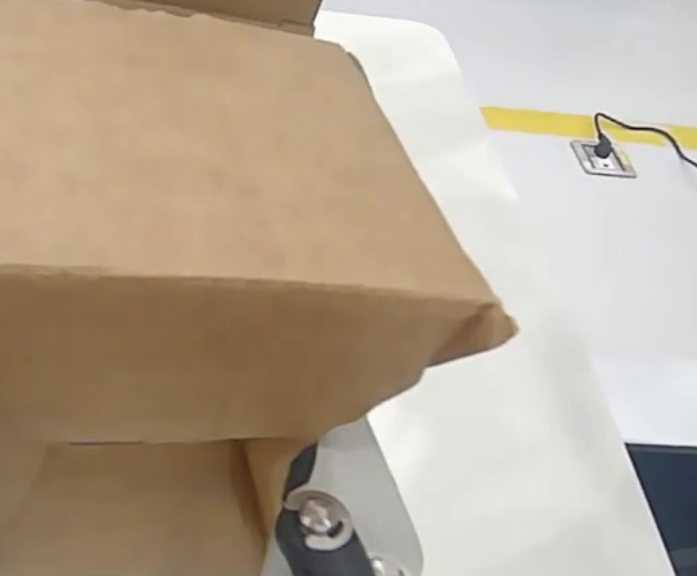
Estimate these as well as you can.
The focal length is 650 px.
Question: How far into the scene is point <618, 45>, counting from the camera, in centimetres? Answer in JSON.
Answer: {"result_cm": 225.2}

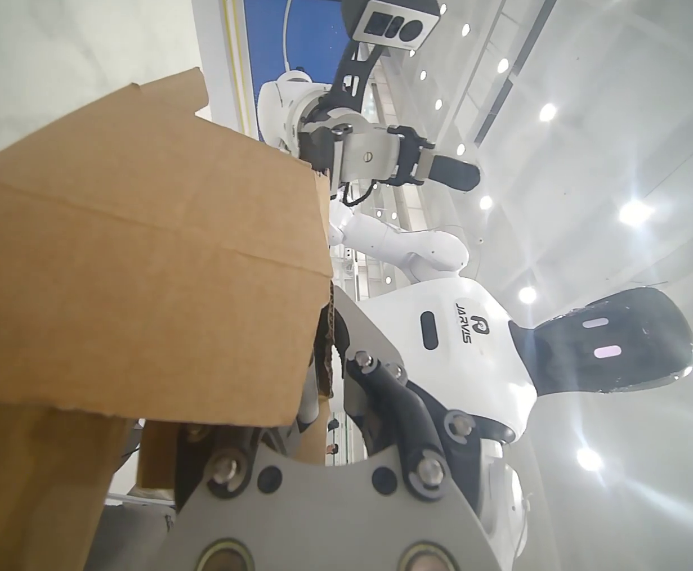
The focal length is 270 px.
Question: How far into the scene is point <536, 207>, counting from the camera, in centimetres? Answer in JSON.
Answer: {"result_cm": 442.7}

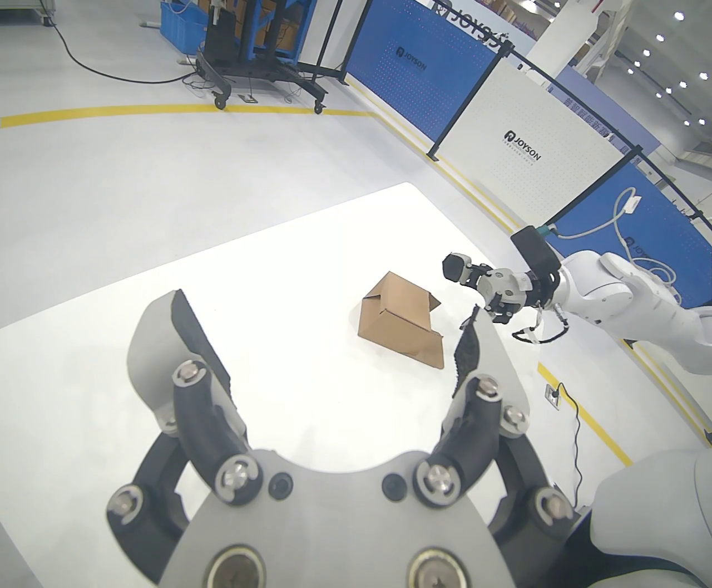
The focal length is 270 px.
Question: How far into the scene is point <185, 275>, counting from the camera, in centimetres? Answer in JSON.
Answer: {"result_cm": 34.8}

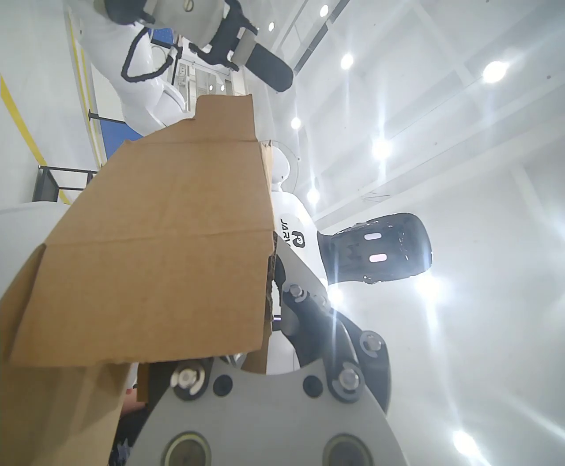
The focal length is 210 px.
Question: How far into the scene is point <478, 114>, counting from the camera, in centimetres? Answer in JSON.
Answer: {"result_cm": 324.7}

